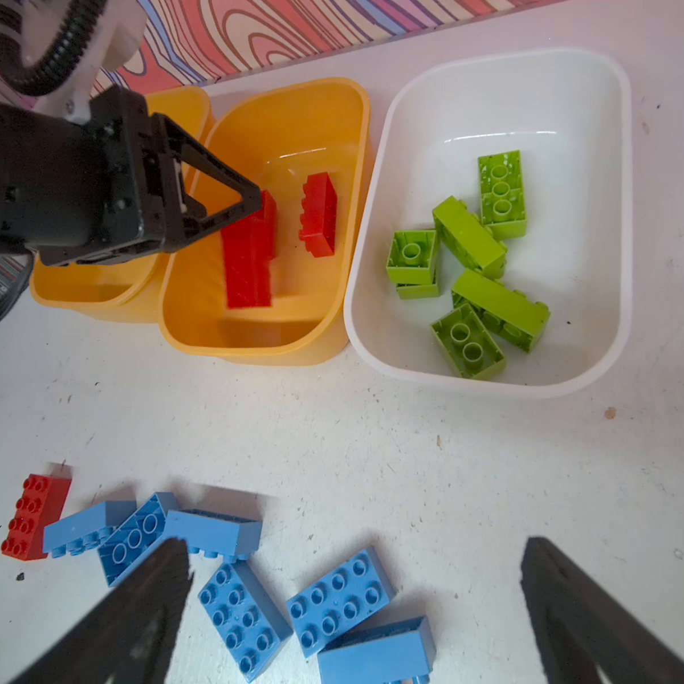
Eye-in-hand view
Is the gripper more to the left than the white container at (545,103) is?
yes

Is the gripper more to the left than the blue brick at (248,621) is?
no

Is the gripper more to the left than the yellow tray at (290,134) is?
no

Is the gripper more to the left than the red lego at (39,507) is?
no

